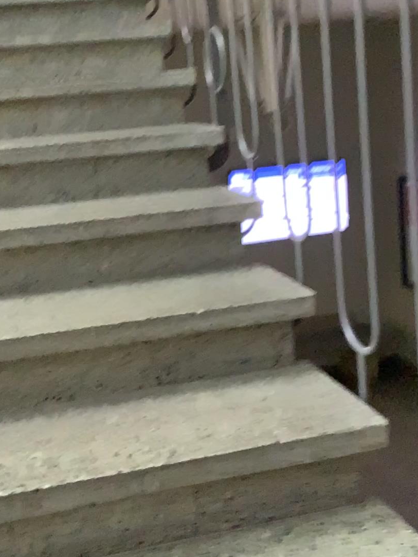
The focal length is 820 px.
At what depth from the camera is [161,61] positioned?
8.49 feet

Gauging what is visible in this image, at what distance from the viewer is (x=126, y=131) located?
2.17m

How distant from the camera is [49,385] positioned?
1.63 m

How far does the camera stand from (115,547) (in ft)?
4.62

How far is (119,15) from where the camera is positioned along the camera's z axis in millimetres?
2845

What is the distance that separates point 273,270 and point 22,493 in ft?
2.67

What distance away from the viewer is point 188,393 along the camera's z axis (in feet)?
5.42

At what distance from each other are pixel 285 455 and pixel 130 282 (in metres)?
0.62

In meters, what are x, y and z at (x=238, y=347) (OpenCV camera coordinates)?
(0.06, 0.14, 1.73)

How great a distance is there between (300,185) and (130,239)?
16.9 inches

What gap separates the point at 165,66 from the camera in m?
2.56

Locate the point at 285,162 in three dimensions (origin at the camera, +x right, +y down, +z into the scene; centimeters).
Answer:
(17, -25, 178)

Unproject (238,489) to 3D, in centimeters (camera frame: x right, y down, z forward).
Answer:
(5, 37, 147)

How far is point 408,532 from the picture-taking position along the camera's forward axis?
1.43m

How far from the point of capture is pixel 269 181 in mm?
1815
